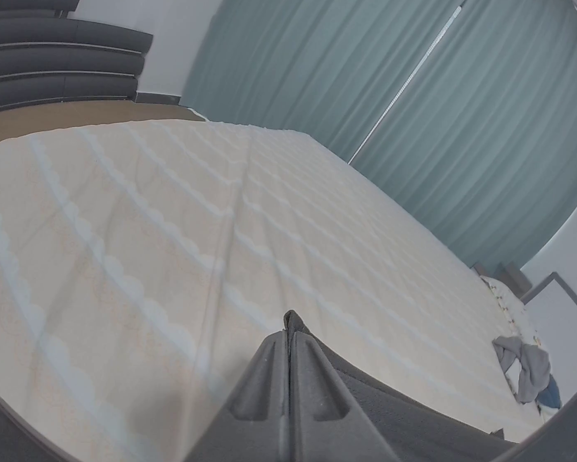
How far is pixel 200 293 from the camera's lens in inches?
7.22

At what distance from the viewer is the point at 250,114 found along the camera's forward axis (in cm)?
158.1

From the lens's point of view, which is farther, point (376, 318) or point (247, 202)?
point (247, 202)

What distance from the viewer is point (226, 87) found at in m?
1.569

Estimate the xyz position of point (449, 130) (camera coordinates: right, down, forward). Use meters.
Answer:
(1.053, -0.652, 1.112)

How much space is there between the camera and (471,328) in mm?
452

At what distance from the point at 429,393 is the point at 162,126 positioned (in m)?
0.640

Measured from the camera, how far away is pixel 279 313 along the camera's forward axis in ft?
0.694

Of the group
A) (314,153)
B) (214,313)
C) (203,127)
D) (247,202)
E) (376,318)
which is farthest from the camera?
(314,153)

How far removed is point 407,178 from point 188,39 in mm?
2090

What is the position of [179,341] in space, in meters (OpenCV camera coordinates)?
(-0.084, 0.085, 0.143)

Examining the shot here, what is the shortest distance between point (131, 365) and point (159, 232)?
5.29 inches

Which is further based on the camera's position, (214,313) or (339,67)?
(339,67)

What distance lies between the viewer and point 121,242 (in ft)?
0.561

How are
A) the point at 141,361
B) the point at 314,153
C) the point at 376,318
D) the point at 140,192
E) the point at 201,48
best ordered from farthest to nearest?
the point at 201,48 > the point at 314,153 > the point at 376,318 > the point at 140,192 > the point at 141,361

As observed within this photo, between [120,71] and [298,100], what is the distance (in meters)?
1.399

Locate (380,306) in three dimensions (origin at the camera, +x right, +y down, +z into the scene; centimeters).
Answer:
(14.5, 12.0, 31.3)

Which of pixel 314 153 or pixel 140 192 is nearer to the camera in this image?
pixel 140 192

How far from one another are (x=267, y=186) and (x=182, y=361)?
33.2 cm

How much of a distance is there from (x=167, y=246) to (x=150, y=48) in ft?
6.444

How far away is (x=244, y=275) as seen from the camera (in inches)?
8.95

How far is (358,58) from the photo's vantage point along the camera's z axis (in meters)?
1.139

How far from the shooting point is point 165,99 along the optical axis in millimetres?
1664
